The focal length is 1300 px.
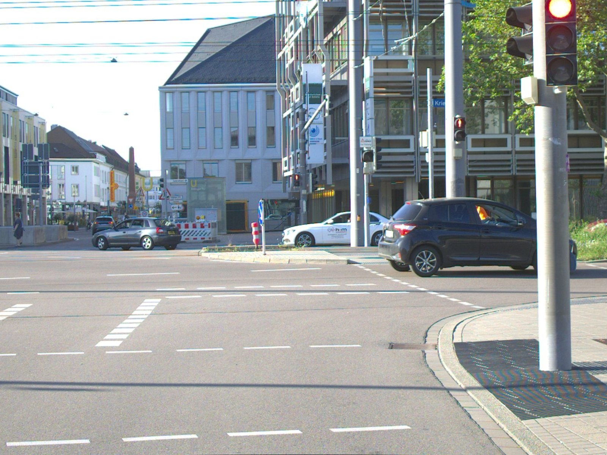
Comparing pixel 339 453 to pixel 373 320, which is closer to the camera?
pixel 339 453

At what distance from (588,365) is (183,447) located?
5.05 meters

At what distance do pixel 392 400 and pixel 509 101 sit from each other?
194 ft

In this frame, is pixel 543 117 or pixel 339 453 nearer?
pixel 339 453

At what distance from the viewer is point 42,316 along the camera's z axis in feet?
57.7

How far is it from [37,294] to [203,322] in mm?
5978

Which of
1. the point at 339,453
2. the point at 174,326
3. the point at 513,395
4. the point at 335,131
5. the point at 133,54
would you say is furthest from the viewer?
the point at 335,131

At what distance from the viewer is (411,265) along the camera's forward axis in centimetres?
2477

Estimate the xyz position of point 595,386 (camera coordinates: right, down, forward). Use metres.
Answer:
(2.36, 1.28, 10.55)

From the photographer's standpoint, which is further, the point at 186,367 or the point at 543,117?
the point at 543,117

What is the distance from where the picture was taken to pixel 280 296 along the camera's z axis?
20.5 meters

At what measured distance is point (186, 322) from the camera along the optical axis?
53.9 ft

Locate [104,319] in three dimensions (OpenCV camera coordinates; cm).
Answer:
(-261, 120, 1705)

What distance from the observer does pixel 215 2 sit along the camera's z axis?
112ft

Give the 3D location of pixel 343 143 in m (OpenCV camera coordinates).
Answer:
(2.05, -4.31, 66.97)

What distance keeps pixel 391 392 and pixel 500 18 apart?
50.1 m

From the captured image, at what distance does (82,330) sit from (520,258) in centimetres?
1191

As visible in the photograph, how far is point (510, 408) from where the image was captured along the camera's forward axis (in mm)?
9626

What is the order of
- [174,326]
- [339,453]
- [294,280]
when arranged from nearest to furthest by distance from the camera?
1. [339,453]
2. [174,326]
3. [294,280]

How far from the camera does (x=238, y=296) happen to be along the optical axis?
20459 millimetres

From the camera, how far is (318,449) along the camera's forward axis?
8.09 m

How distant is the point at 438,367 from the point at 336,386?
5.02 ft

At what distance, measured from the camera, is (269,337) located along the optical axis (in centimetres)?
1443
